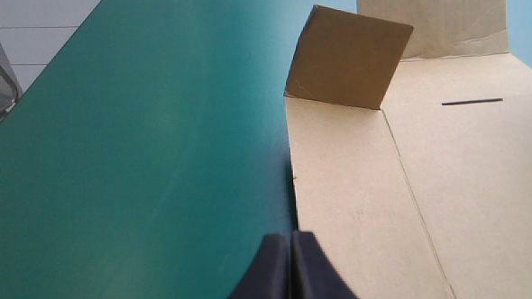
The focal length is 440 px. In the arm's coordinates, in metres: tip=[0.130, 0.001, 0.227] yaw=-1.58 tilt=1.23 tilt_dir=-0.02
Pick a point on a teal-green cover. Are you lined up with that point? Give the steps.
Teal-green cover: at (145, 161)
Where the gripper would land, going straight down: below the picture
Gap right in the picture ≈ -0.119 m
Gap up in the picture ≈ 0.227 m
Picture right, in the arm's axes = (cos(yaw), sin(yaw)) = (cos(-1.58), sin(-1.58)) = (-0.009, -1.000)
Picture up, in the arm's axes = (-sin(yaw), cos(yaw)) = (1.000, -0.009)
Move = gap right * picture right + gap up * picture up = -0.119 * (-0.009, -1.000) + 0.227 * (1.000, -0.009) = (0.228, 0.117) m
New position = tip + move = (0.130, 0.001) + (0.228, 0.117) = (0.358, 0.118) m
Distance to move = sqrt(0.228^2 + 0.117^2) = 0.256 m
Lined up (within 0.02 m)? 0.256 >= 0.02, so no
